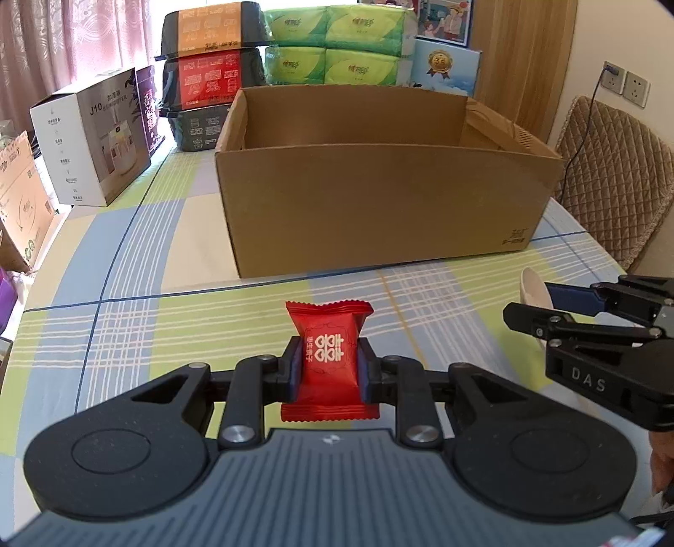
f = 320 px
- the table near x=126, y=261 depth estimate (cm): 29.8
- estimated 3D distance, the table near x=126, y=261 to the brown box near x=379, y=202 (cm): 27.6
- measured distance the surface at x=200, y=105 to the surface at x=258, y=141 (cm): 14.5
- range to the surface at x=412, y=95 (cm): 38.3
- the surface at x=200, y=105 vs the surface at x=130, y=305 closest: surface at x=130, y=305
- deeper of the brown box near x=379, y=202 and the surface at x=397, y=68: surface at x=397, y=68
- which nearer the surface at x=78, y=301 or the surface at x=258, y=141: surface at x=78, y=301
